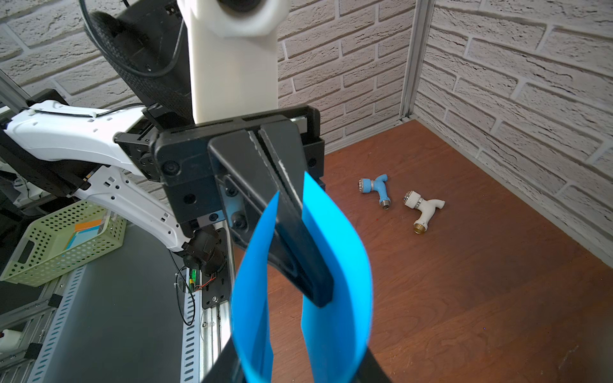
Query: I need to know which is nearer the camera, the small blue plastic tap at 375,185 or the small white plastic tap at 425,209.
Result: the small white plastic tap
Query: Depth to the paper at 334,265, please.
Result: 3.0 in
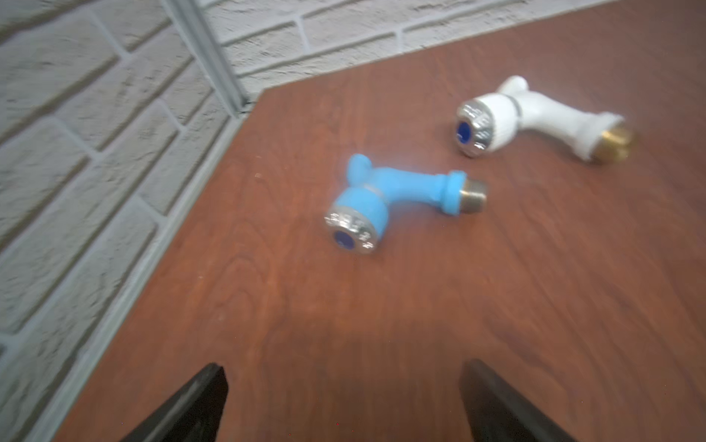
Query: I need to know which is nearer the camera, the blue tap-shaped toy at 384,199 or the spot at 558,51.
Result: the blue tap-shaped toy at 384,199
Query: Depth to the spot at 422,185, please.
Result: 6.7 in
